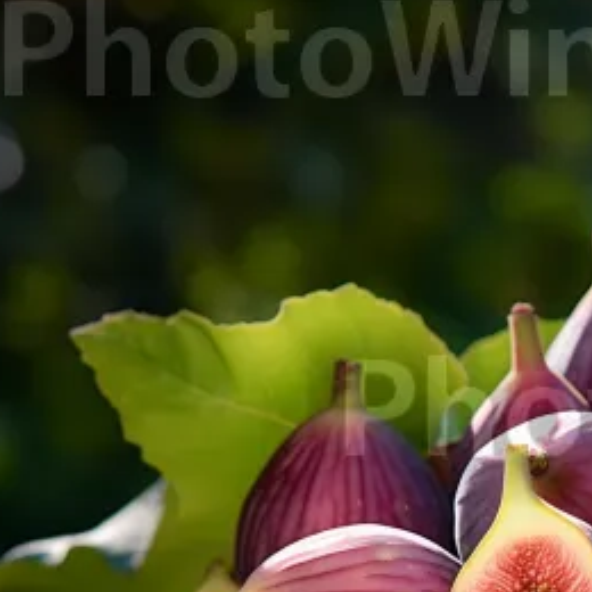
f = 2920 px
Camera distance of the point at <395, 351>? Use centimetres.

Around 72.7 cm

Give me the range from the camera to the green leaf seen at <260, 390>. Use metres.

Around 0.717 m

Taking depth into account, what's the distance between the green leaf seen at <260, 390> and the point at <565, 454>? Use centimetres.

Around 11.8 cm

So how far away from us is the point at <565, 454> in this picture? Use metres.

Around 0.629 m

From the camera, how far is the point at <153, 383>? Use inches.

Around 27.8 in

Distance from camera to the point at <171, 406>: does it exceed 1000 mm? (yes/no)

No

